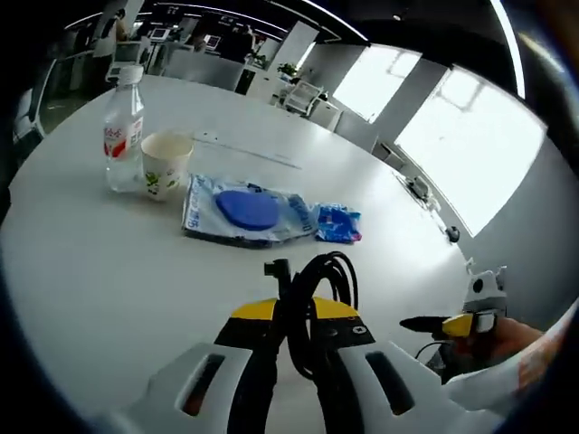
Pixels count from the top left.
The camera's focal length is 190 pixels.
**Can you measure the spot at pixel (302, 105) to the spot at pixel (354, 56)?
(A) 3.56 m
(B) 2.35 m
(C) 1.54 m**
B

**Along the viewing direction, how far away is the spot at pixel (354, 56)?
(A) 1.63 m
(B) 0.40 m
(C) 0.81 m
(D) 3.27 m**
D

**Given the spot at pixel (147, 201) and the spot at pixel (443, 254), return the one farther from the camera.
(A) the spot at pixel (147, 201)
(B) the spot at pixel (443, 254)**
B

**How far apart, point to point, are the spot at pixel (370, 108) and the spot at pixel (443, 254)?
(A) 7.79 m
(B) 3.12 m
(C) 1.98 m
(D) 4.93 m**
B

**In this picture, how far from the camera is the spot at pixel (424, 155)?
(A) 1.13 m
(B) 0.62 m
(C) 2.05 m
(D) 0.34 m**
C

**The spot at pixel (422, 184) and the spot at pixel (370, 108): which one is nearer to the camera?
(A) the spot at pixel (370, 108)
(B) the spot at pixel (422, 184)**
B

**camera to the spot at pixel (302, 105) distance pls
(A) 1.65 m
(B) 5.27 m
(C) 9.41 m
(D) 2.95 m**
D

